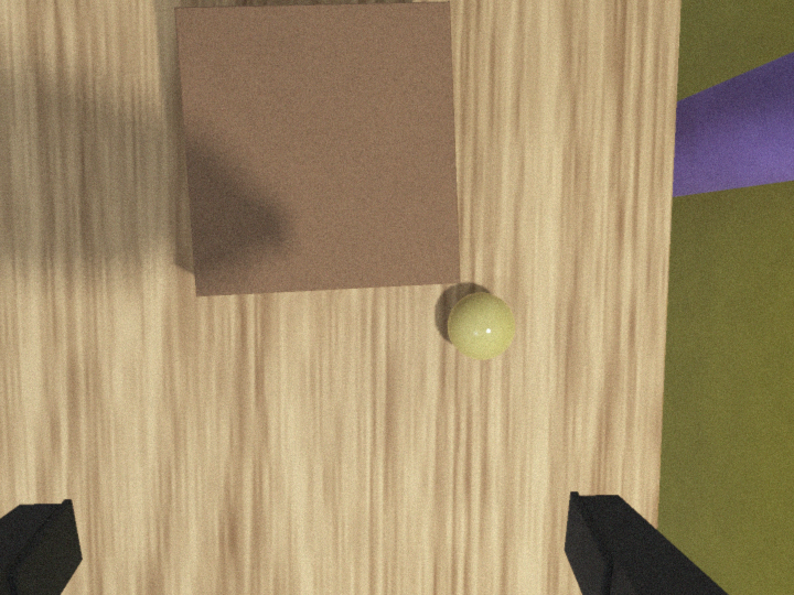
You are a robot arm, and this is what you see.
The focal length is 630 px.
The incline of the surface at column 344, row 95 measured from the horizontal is 0 degrees.
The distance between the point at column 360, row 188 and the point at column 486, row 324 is 10.4cm.
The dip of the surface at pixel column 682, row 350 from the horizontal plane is 90 degrees.
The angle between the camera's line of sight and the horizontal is 83 degrees.
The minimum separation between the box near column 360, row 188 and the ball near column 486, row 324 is 1.4cm.
